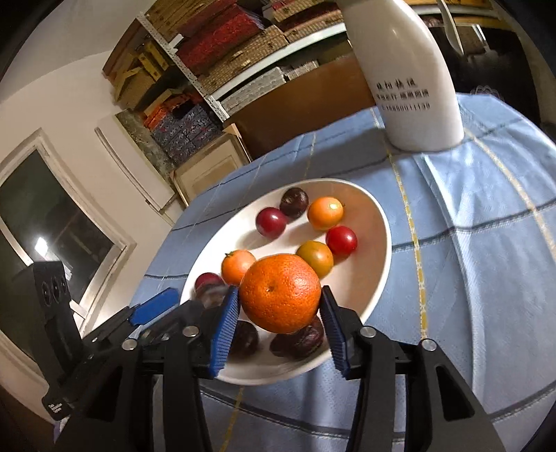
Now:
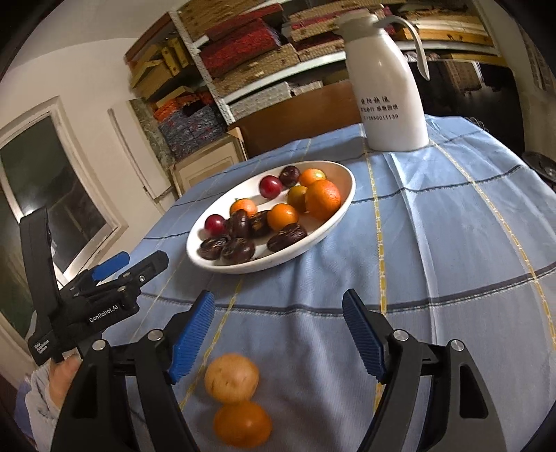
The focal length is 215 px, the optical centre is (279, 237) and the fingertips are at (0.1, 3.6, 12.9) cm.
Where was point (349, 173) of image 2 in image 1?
[375, 203]
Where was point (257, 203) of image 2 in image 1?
[258, 242]
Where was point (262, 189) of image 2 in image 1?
[260, 227]
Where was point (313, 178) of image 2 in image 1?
[326, 213]
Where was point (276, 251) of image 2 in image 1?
[284, 361]
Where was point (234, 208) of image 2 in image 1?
[225, 270]
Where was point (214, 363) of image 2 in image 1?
out of view
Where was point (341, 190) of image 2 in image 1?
[368, 231]
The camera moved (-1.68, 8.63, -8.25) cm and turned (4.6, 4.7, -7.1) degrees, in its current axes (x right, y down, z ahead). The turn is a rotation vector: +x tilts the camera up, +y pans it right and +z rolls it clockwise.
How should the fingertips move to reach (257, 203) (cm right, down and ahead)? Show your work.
In image 1: (258, 242)
Lens distortion: small
With the camera's turn undone = (258, 242) rotated by (-4.6, -4.7, 7.1) degrees = (238, 256)
Shift in y = 256 − 203 = 53 px
Pixels from centre = 256 − 237 = 19 px
Depth = (focal length × move down − pixels from centre × move ahead) / shift = (215 × 8.63 − 19 × (-8.25)) / 53 = (1855.45 − (-156.75)) / 53 = 2012.2 / 53 = 38.0 cm
Right of the camera = (x − centre x) × depth / focal length = (257 − 279) × 38.0 / 215 = -3.9 cm
Down from the camera = (y − centre y) × depth / focal length = (203 − 237) × 38.0 / 215 = -6.0 cm
From the fingertips = (right, down, depth) − fingertips = (-3.9, -6.0, 38.0) − (0.1, 3.6, 12.9) = (-4.0, -9.6, 25.1) cm
Between the fingers? no
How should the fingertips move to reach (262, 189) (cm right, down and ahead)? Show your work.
In image 1: (260, 227)
Lens distortion: small
With the camera's turn undone = (260, 227) rotated by (-4.6, -4.7, 7.1) degrees = (242, 241)
Shift in y = 241 − 189 = 52 px
Pixels from centre = 241 − 237 = 4 px
Depth = (focal length × move down − pixels from centre × move ahead) / shift = (215 × 8.63 − 4 × (-8.25)) / 52 = (1855.45 − (-33)) / 52 = 1888.45 / 52 = 36.3 cm
Right of the camera = (x − centre x) × depth / focal length = (262 − 279) × 36.3 / 215 = -2.9 cm
Down from the camera = (y − centre y) × depth / focal length = (189 − 237) × 36.3 / 215 = -8.1 cm
From the fingertips = (right, down, depth) − fingertips = (-2.9, -8.1, 36.3) − (0.1, 3.6, 12.9) = (-3.0, -11.7, 23.4) cm
Between the fingers? no
